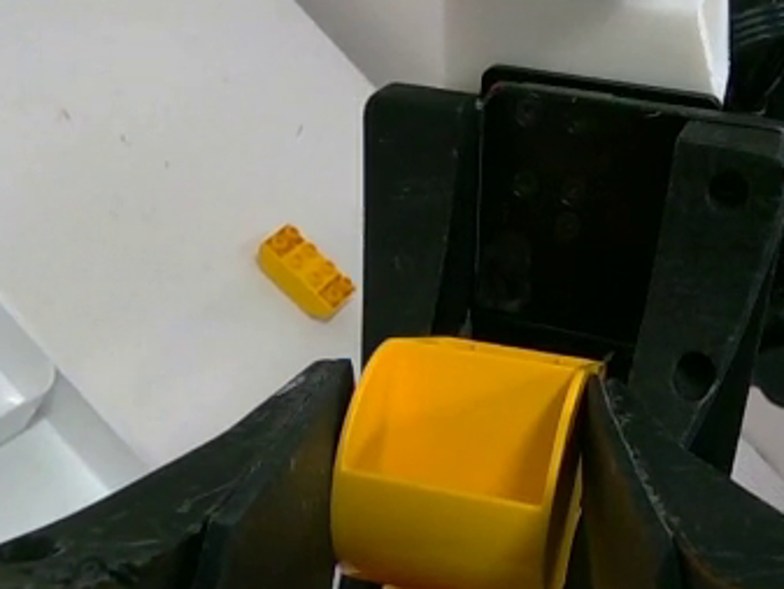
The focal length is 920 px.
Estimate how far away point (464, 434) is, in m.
0.134
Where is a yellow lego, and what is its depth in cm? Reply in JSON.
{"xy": [291, 259], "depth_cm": 58.4}
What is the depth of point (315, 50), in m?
0.777
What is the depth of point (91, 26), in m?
0.620
